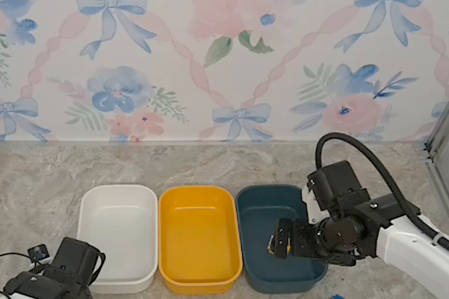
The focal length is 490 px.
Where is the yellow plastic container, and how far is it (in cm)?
(200, 231), 106.4 cm
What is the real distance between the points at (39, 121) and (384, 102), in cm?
84.4
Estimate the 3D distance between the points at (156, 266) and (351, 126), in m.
0.646
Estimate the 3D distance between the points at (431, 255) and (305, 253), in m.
0.253
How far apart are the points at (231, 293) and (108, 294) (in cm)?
24.7
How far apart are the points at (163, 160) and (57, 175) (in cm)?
26.0
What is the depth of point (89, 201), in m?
1.051
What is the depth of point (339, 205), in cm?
68.8
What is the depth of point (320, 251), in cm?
77.3
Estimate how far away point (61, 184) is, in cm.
115.3
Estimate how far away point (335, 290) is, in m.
0.977
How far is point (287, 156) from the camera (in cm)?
121.6
